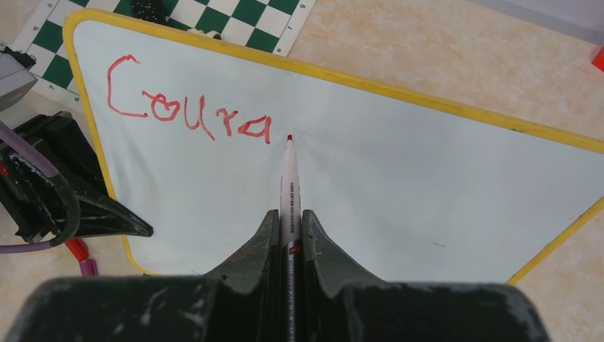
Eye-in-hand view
### The point at (464, 197) and the point at (528, 75): which is further from the camera?
[a] the point at (528, 75) [b] the point at (464, 197)
[a]

### Does the camera see the point at (178, 258) from a shorter distance than the point at (329, 102)?
[a] No [b] Yes
[a]

### The point at (294, 89): less than 30cm from camera?
[a] Yes [b] No
[a]

### Relative to the camera, is the point at (230, 15) nearer than the point at (466, 267)?
[a] No [b] Yes
[a]

### What's the straight distance from the point at (528, 75) over to the point at (464, 197)?
[a] 15.9cm [b] 11.1cm [c] 22.7cm [d] 32.4cm
[d]

